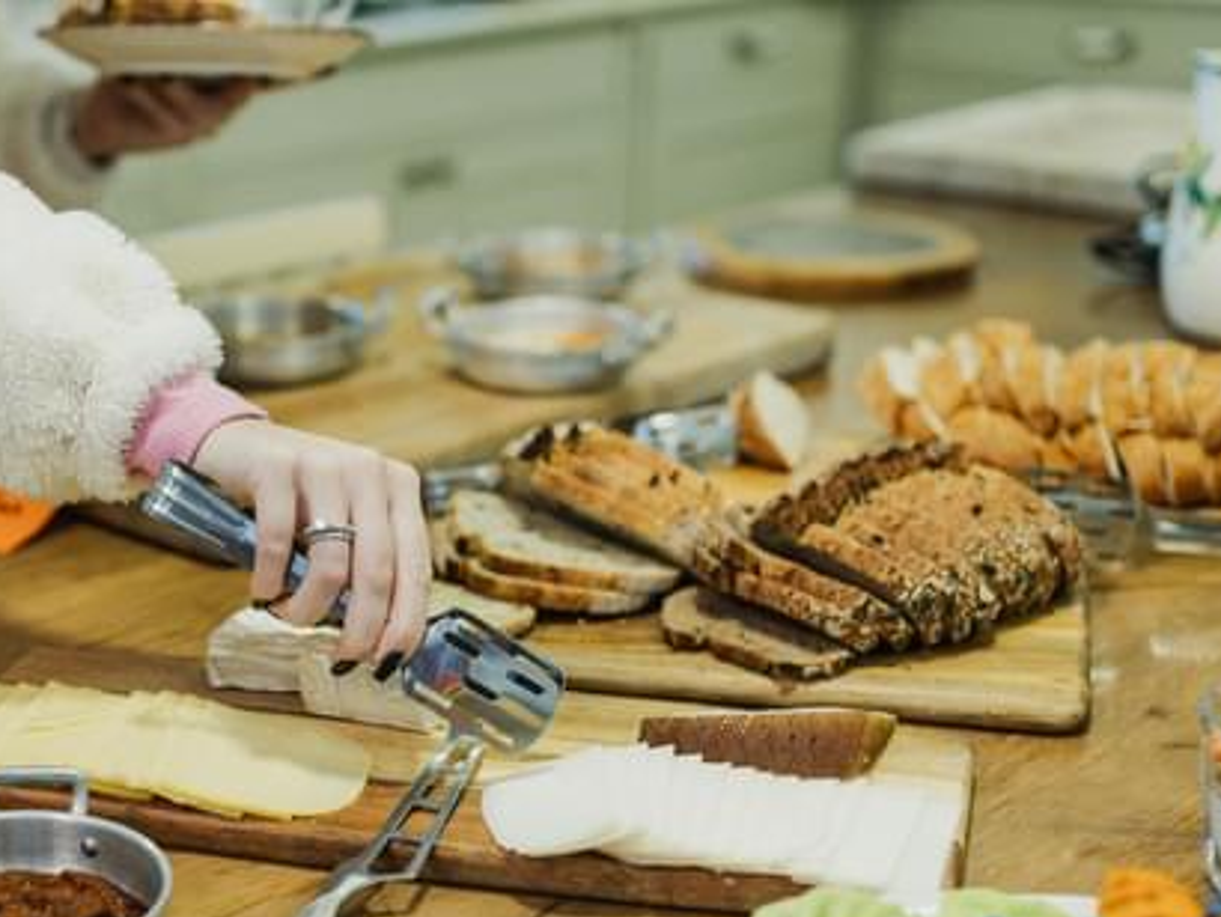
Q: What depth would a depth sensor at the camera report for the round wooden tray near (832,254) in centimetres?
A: 207 centimetres
